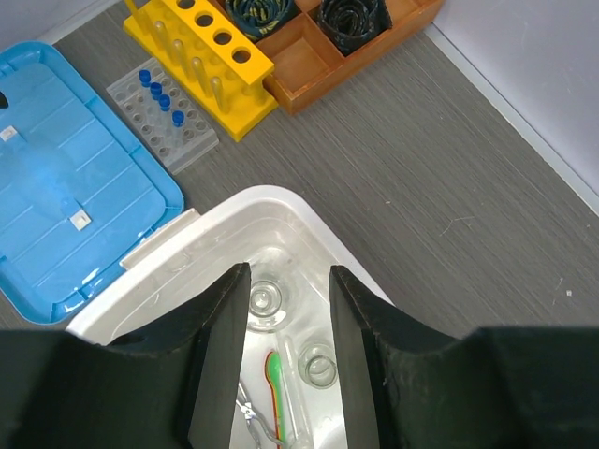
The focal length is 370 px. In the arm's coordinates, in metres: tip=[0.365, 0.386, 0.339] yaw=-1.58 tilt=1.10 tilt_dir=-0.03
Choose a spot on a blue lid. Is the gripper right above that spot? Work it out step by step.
Blue lid: pixel (86, 192)
Where the gripper would land: (279, 300)
Offset right in the image ≈ -0.249 m
Offset up in the image ≈ 0.135 m
Image right, in the arm's axes = (cos(yaw), sin(yaw)) = (cos(-1.58), sin(-1.58)) = (-0.009, -1.000)
Image up, in the arm's axes = (-sin(yaw), cos(yaw)) = (1.000, -0.009)
Move = offset right × image right + offset up × image up = -0.249 × (-0.009, -1.000) + 0.135 × (1.000, -0.009) = (0.137, 0.248) m
New position = tip + move = (0.365, 0.386) + (0.137, 0.248) = (0.502, 0.634) m
Distance to move = √(0.137² + 0.248²) = 0.283 m
Lined up (within 0.02 m)? 0.283 ≥ 0.02, so no
